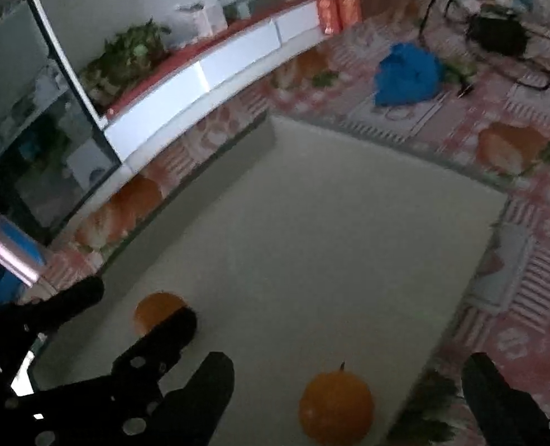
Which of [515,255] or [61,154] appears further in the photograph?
[61,154]

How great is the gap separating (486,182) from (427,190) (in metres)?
0.044

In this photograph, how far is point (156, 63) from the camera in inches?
59.19

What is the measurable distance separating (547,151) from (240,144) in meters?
0.263

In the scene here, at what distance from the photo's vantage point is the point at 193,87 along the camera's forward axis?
1.571 m

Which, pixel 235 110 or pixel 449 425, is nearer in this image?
pixel 449 425

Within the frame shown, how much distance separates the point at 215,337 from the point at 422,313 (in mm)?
122

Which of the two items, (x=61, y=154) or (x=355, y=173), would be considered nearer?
(x=355, y=173)

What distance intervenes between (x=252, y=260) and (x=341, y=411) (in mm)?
123

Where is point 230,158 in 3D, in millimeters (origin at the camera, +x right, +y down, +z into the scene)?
(-38, -53, 280)

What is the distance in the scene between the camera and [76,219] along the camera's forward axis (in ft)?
4.407

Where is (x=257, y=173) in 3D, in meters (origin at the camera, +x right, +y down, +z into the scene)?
(-0.016, -0.041, 0.288)

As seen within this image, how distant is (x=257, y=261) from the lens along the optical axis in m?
0.227

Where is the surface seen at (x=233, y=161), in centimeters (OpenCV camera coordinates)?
(-3.6, -5.1, 28.3)

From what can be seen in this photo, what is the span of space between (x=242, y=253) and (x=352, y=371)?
0.111 m

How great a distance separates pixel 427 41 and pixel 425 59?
0.142m

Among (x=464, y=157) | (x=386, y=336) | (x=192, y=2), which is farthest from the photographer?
(x=192, y=2)

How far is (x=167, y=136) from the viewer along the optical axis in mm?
1542

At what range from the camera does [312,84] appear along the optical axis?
365 mm

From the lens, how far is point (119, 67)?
1.352m

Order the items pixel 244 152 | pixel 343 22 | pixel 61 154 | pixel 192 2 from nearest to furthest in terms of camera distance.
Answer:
pixel 244 152 → pixel 61 154 → pixel 192 2 → pixel 343 22

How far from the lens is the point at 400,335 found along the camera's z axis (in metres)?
0.166

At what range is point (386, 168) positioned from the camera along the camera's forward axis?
236mm
